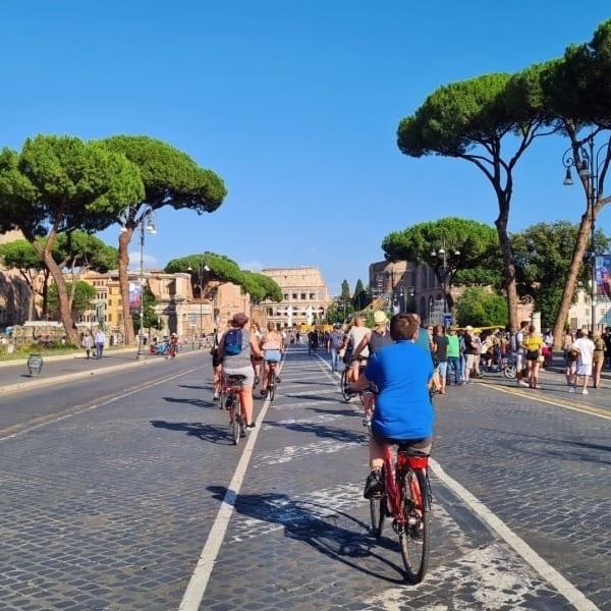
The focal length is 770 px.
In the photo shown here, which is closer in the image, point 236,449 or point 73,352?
point 236,449

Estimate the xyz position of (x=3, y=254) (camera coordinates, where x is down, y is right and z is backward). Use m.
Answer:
(-4.67, -27.43, -69.62)

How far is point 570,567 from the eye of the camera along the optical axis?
4773 millimetres

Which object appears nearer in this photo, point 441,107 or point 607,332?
point 607,332

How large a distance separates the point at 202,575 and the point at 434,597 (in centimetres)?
141

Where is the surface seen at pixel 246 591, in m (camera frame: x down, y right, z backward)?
(1.64, -0.34, -4.41)

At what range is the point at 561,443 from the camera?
9883 mm

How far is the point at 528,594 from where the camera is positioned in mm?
4309

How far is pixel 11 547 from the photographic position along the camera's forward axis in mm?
5348

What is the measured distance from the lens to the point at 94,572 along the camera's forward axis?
4.77m

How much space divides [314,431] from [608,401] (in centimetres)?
795

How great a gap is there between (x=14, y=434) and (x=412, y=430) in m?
8.45

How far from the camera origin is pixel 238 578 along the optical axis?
463 centimetres

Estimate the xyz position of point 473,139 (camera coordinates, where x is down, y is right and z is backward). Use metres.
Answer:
(-7.68, 7.72, -35.34)

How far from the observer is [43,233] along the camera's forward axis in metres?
48.0

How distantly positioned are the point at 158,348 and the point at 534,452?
4228 centimetres

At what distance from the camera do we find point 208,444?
10.1m

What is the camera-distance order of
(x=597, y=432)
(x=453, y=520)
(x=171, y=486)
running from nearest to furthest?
(x=453, y=520)
(x=171, y=486)
(x=597, y=432)

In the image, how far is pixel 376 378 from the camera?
4.79m

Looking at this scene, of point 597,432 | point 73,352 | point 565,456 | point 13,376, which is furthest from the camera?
point 73,352

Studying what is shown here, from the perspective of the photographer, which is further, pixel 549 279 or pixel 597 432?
pixel 549 279

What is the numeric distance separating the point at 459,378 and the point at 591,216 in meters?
12.6

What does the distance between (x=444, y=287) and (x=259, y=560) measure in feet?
193
